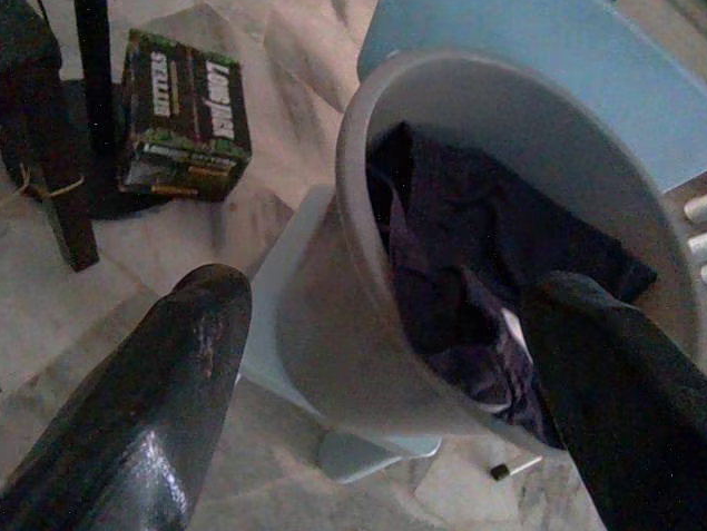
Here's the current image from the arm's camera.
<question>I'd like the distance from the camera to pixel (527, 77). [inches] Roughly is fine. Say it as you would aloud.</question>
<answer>Fifteen inches.</answer>
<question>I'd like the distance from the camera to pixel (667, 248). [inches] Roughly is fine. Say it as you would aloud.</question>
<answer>Fifteen inches.</answer>
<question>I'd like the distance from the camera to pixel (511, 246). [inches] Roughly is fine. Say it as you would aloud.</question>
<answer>Fifteen inches.</answer>
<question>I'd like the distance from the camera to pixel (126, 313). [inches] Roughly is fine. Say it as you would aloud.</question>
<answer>Twenty-nine inches.</answer>
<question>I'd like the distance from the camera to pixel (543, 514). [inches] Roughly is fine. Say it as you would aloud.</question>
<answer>Thirty-five inches.</answer>
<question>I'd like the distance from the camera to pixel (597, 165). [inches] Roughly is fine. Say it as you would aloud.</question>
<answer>Sixteen inches.</answer>
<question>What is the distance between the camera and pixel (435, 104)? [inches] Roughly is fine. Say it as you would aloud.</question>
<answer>Fifteen inches.</answer>
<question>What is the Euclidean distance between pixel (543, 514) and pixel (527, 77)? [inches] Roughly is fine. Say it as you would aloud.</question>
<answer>Thirty-four inches.</answer>
